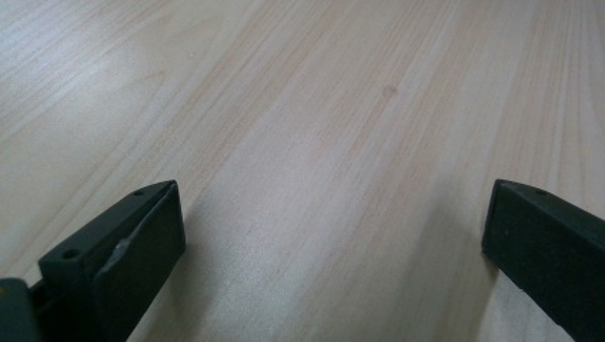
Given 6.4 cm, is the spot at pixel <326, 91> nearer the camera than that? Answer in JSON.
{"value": false}
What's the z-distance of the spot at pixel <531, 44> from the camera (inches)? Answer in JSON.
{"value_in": 5.4}
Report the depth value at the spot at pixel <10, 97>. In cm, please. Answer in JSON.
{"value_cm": 12.6}
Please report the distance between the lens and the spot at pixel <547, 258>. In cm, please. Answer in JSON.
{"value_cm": 6.9}
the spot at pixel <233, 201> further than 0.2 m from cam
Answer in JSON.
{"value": false}
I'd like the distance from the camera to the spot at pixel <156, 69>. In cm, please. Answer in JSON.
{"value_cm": 13.2}
